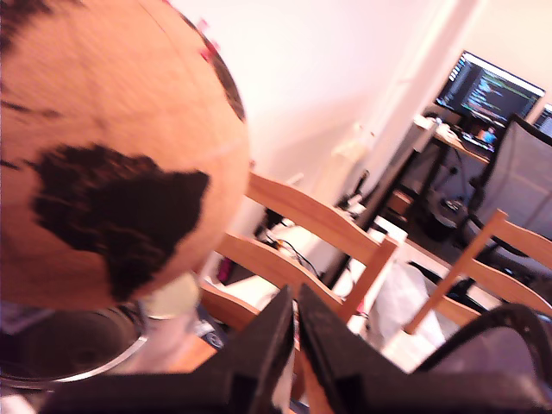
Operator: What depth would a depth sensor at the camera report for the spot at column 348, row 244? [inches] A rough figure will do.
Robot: about 30 inches
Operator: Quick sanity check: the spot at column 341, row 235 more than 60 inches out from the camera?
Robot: no
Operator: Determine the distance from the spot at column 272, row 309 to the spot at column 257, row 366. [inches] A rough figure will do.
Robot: about 1 inch
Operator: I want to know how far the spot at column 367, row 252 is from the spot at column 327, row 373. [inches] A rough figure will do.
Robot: about 27 inches
